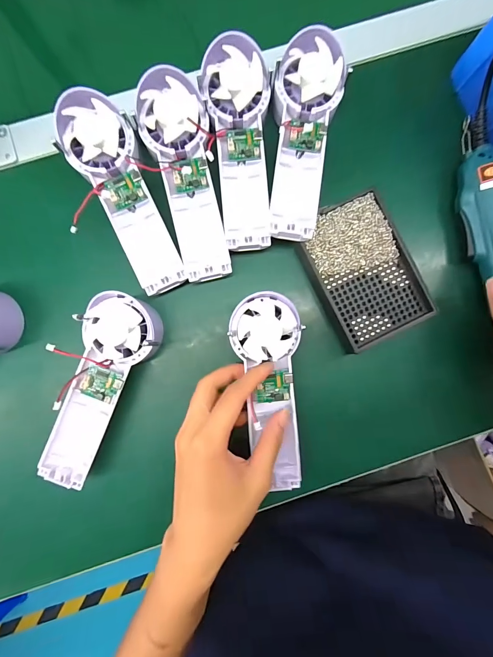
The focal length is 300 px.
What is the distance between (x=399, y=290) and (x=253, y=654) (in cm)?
33.5

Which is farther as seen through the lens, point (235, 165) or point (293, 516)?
point (293, 516)

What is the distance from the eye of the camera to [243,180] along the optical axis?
0.284 m

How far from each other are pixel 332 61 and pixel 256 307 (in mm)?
227

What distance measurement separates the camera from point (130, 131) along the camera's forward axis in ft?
0.895

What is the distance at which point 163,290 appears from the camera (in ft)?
0.924

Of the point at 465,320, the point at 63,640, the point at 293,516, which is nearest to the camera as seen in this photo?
the point at 465,320

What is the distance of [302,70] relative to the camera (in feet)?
0.864

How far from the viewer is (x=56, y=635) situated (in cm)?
150.1

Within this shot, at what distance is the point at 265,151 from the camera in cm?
27.7

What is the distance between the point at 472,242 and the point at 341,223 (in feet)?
0.423

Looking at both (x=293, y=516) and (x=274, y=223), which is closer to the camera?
(x=274, y=223)

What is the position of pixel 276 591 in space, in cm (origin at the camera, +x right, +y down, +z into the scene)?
(2.9, 25.3, 29.1)

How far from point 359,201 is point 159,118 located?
0.639 ft

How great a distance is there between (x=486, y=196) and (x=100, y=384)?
1.292 feet

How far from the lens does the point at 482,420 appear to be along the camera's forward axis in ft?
1.047

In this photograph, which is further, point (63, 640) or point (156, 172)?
point (63, 640)

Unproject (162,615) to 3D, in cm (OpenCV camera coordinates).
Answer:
(-6.6, 22.4, 23.6)

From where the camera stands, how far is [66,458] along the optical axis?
11.15 inches

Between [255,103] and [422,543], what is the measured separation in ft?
1.468

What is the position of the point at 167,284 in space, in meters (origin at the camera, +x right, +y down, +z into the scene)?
(-0.073, -0.040, 0.280)

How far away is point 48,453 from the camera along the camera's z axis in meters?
0.268

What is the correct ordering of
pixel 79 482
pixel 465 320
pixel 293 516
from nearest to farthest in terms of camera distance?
pixel 79 482 → pixel 465 320 → pixel 293 516
